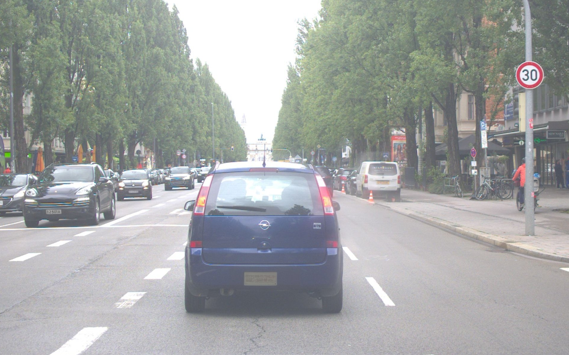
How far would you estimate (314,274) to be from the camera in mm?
9946

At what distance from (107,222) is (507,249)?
11.8 metres

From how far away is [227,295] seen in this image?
32.9 feet

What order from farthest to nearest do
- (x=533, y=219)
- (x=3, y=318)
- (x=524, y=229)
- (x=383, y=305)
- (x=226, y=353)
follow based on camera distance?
(x=533, y=219) > (x=524, y=229) > (x=383, y=305) > (x=3, y=318) > (x=226, y=353)

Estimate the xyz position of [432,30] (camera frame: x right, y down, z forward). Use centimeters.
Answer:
(715, -705, 4931)

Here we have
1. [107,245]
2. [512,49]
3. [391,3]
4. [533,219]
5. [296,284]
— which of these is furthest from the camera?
[391,3]

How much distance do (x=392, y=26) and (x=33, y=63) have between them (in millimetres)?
23879

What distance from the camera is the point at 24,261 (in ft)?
56.2

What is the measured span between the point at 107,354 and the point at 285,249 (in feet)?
7.37

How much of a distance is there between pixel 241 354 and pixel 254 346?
84 centimetres

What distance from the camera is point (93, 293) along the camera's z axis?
12752 millimetres

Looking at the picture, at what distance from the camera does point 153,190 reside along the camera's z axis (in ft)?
160

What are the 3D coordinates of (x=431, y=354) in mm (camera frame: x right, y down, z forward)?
(1242, 1486, 8637)

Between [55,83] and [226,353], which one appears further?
[55,83]

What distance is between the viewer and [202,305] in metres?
10.2

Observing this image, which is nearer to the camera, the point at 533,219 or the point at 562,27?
the point at 533,219

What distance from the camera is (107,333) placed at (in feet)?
31.5

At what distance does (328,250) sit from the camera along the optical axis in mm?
10101

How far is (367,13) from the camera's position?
235 feet

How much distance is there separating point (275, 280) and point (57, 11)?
64143mm

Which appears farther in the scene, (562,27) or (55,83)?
(55,83)

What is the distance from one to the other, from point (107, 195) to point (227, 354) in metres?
19.0

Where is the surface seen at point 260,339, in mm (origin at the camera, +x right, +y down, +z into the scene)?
(-220, 1500, 9552)
